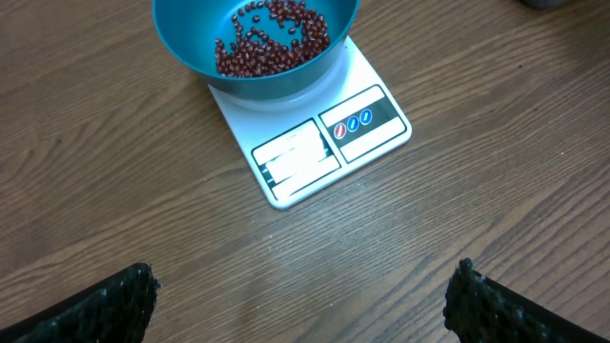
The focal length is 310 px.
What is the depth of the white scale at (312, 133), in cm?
30.2
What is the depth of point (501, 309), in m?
0.071
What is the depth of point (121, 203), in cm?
30.7
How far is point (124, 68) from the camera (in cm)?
35.8
